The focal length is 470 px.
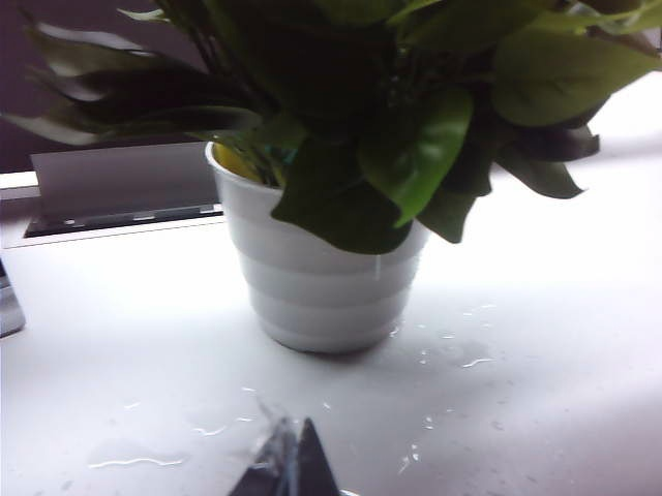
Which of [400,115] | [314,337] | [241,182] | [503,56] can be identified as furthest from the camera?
[314,337]

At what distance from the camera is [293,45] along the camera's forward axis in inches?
5.88

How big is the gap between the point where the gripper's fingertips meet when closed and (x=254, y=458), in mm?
174

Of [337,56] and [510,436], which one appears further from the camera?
[510,436]

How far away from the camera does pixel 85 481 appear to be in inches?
9.29

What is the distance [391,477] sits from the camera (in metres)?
0.241

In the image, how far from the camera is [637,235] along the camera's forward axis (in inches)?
18.85

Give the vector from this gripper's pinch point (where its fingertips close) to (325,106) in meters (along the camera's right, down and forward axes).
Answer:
(0.004, -0.087, 0.066)

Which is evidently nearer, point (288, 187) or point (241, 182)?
point (288, 187)

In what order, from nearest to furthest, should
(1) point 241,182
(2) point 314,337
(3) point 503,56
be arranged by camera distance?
(3) point 503,56, (1) point 241,182, (2) point 314,337

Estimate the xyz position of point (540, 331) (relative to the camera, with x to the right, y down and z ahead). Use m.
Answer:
(0.147, 0.060, 0.345)

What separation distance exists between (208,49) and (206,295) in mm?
214

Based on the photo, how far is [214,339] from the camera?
32.9 cm

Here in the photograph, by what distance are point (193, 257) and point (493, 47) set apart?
332 mm

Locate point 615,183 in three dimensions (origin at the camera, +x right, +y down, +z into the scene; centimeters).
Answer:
(35.0, -8.3, 59.8)

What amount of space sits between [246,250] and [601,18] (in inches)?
8.21

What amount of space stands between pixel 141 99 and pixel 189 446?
0.596ft

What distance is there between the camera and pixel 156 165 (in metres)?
0.513

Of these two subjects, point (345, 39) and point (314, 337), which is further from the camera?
point (314, 337)

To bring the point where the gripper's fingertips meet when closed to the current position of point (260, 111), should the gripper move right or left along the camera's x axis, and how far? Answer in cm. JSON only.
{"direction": "left", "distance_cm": 2.2}

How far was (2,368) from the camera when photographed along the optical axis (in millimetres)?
301

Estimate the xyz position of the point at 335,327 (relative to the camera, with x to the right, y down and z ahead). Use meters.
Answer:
(-0.003, 0.050, 0.297)

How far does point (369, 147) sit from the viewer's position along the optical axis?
167 millimetres

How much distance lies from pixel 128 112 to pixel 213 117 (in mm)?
30

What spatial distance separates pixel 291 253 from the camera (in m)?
0.263

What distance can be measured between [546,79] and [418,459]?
0.196 m

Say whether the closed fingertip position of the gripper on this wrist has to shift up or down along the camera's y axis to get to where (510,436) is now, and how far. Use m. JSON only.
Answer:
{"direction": "down", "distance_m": 0.067}
